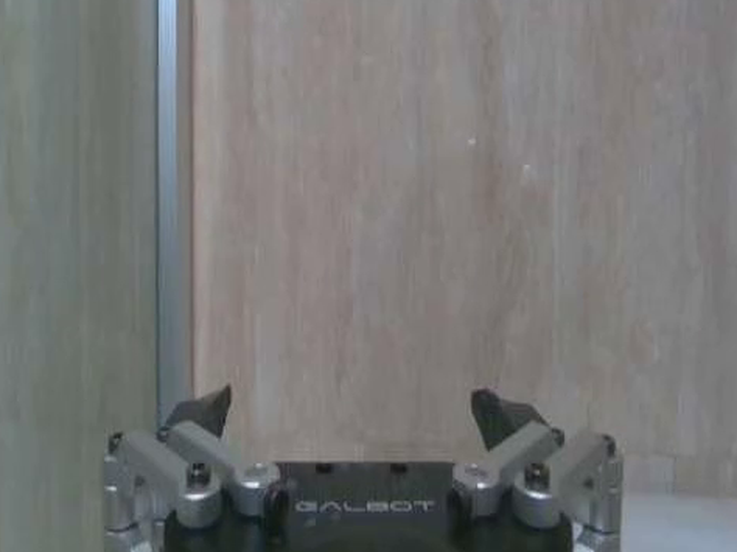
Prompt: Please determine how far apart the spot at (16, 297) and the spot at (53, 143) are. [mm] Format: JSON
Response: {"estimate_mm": 153}

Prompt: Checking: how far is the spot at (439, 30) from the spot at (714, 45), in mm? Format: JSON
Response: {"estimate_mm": 302}

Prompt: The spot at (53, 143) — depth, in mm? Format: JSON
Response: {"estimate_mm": 587}

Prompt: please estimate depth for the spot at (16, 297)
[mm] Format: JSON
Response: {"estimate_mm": 597}

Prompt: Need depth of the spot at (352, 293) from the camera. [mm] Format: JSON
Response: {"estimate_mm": 607}

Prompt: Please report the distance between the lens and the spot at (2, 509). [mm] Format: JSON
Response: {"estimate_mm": 604}

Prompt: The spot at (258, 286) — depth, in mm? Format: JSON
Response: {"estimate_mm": 613}

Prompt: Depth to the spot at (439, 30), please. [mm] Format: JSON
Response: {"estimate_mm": 596}

